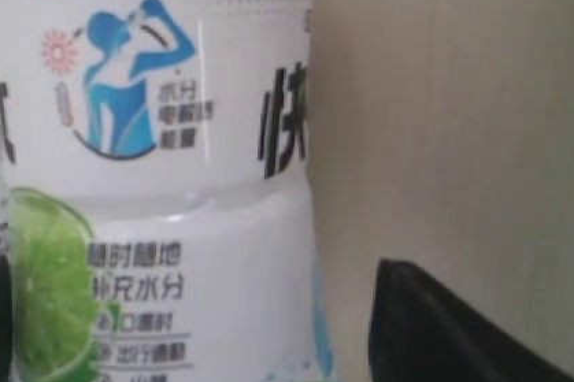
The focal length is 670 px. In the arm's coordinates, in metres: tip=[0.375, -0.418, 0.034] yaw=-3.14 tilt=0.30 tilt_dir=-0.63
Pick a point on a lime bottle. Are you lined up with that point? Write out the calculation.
Lime bottle: at (155, 103)
Spot straight below the gripper: (200, 306)
Offset right in the image ≈ -0.003 m
Offset up in the image ≈ 0.039 m
Image right, in the arm's axes = (cos(yaw), sin(yaw)) = (cos(-3.14), sin(-3.14)) = (-1.000, -0.002)
Image up, in the arm's axes = (-sin(yaw), cos(yaw)) = (0.002, -1.000)
Move = offset right × image right + offset up × image up = -0.003 × (-1.000, -0.002) + 0.039 × (0.002, -1.000) = (0.003, -0.039) m
Target = tip + move = (0.375, -0.418) + (0.003, -0.039) = (0.378, -0.457) m
Length of the move = √(0.003² + (-0.039)²) = 0.039 m
Lined up (within 0.02 m)? 0.039 ≥ 0.02, so no
